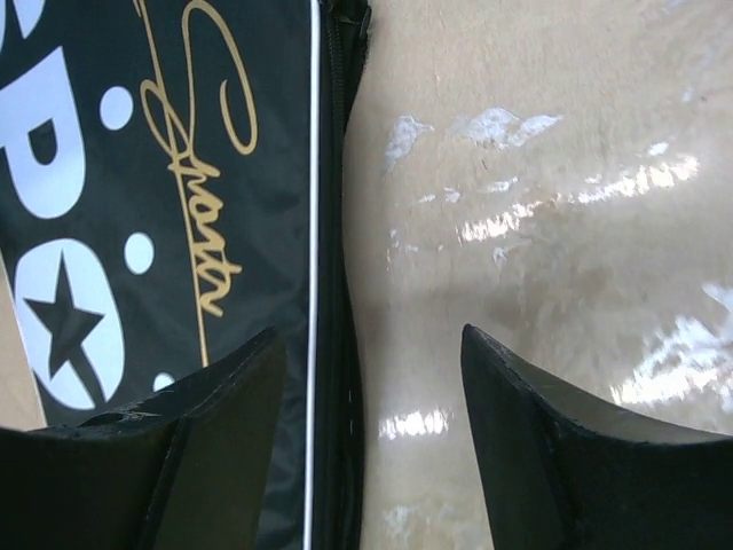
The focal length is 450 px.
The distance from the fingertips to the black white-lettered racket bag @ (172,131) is 0.125 meters.
